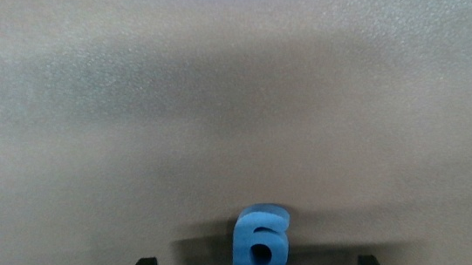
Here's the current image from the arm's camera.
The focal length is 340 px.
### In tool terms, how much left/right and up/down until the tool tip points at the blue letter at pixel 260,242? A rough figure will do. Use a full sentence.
The in-plane displacement between the gripper axis and the blue letter at pixel 260,242 amounts to 2 millimetres right and 18 millimetres up.

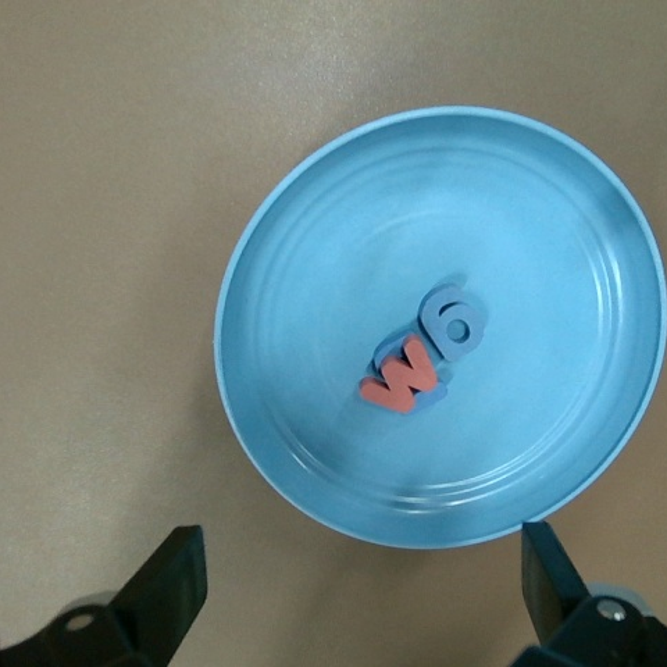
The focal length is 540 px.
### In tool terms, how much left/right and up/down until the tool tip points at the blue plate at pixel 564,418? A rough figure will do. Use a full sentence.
The in-plane displacement between the gripper axis and the blue plate amounts to 94 millimetres right and 6 millimetres up.

